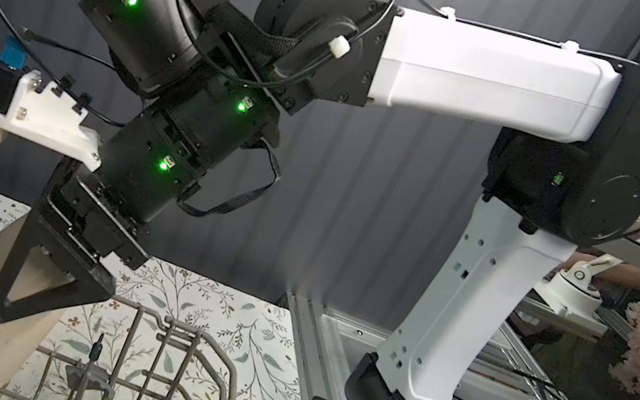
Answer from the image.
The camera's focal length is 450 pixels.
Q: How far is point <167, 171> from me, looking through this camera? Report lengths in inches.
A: 10.5 in
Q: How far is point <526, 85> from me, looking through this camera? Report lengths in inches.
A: 13.7 in
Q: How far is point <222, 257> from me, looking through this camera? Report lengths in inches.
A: 30.1 in
